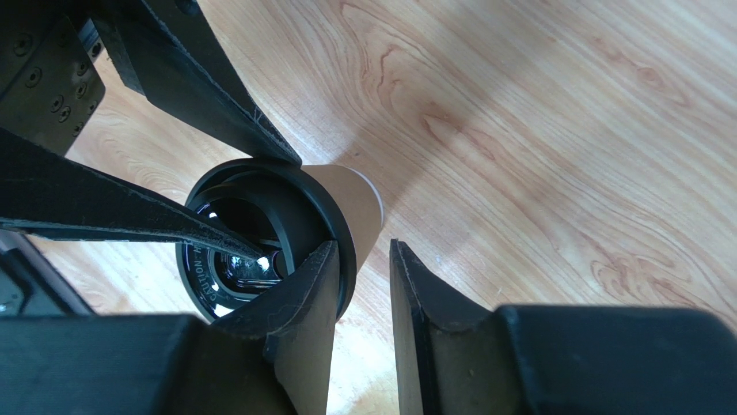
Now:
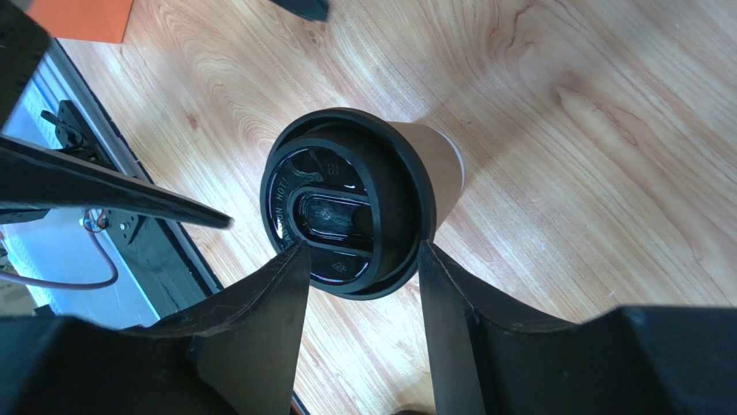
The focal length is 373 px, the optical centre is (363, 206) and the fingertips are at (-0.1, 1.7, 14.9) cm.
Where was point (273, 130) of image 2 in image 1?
[172, 180]
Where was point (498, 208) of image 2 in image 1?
[394, 229]
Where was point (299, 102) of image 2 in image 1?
[196, 150]
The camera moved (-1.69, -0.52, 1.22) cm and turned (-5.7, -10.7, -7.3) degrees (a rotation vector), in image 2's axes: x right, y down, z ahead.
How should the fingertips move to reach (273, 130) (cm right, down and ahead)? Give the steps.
Same point in image 1: (172, 180)
Lens distortion: small, but the point shifts too little to triangulate reliably
Depth: about 30.7 cm
Right of the camera = (x - centre x) * depth / focal length = (273 - 363) * 30.7 / 373 = -7.4 cm
Down from the camera = (y - centre y) * depth / focal length = (130 - 206) * 30.7 / 373 = -6.3 cm
From the fingertips = (right, down, depth) - fingertips = (-7.4, -6.3, 30.7) - (-0.1, 1.7, 14.9) = (-7.3, -8.0, 15.8) cm
Would the fingertips close on that exact spot? no
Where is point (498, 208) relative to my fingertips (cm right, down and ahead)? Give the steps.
Same point in image 1: (394, 229)
Lens distortion: small
With the camera's turn undone = (394, 229) rotated by (5.7, 10.7, 7.3) degrees = (465, 200)
Shift in x = 465 - 498 = -33 px
Pixels from centre = 465 - 363 = 102 px
Depth = (focal length * move right - pixels from centre * move ahead) / shift = (373 * (-1.69) - 102 * 1.22) / (-33) = (-630.37 - 124.44) / (-33) = -754.81 / (-33) = 22.9 cm
Right of the camera = (x - centre x) * depth / focal length = (498 - 363) * 22.9 / 373 = 8.3 cm
Down from the camera = (y - centre y) * depth / focal length = (208 - 206) * 22.9 / 373 = 0.1 cm
From the fingertips = (right, down, depth) - fingertips = (8.3, 0.1, 22.9) - (-0.1, 1.7, 14.9) = (8.4, -1.6, 8.0) cm
Would the fingertips close on that exact spot? no
